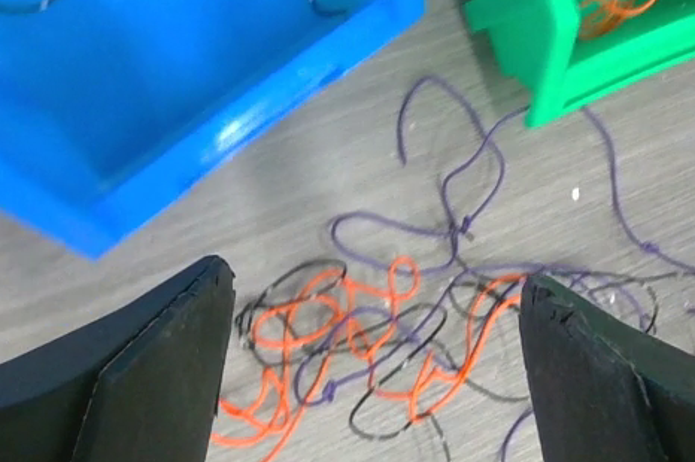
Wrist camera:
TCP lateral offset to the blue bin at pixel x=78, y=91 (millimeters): left 122
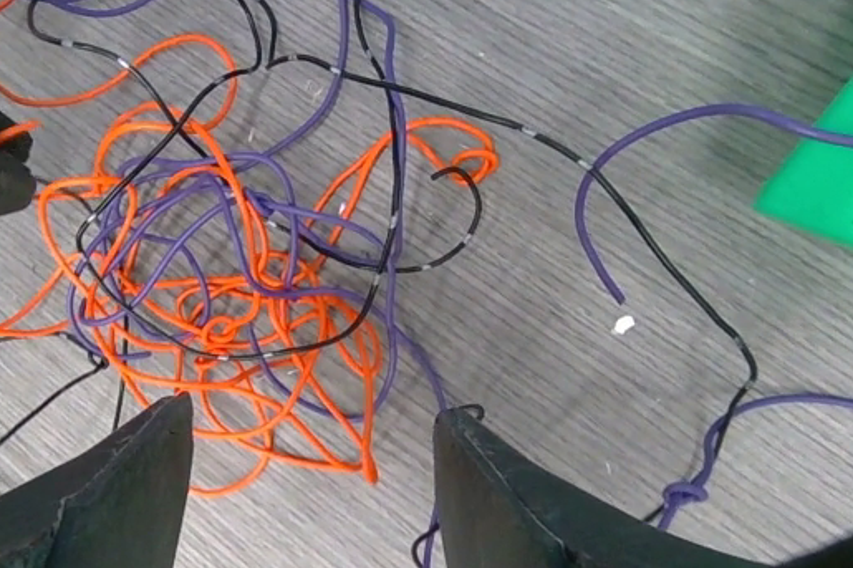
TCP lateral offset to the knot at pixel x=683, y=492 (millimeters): right 95
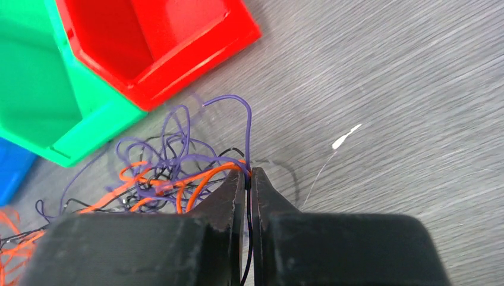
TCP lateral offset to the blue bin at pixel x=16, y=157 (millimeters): left 267
